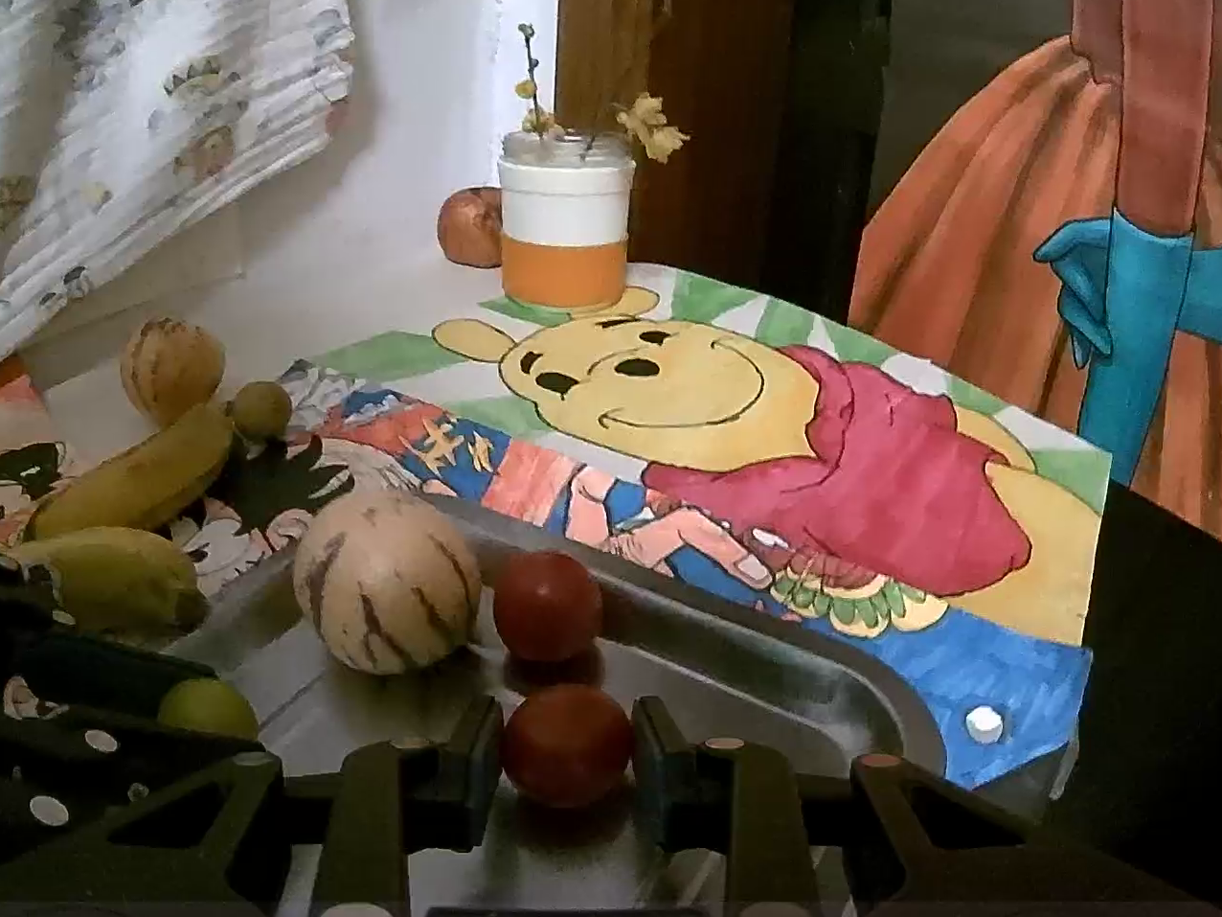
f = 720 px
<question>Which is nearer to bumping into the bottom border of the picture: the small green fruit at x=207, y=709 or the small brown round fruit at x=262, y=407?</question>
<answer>The small green fruit.</answer>
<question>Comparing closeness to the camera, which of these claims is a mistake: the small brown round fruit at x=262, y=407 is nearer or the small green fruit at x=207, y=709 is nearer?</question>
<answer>The small brown round fruit is nearer.</answer>
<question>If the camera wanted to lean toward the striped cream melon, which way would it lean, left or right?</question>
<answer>Left.</answer>
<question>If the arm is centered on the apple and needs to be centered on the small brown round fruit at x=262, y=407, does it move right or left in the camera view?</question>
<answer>Left.</answer>
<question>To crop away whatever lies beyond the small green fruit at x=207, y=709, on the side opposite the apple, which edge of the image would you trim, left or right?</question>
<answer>Left.</answer>
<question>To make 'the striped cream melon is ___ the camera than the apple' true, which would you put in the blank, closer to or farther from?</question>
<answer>Closer to.</answer>
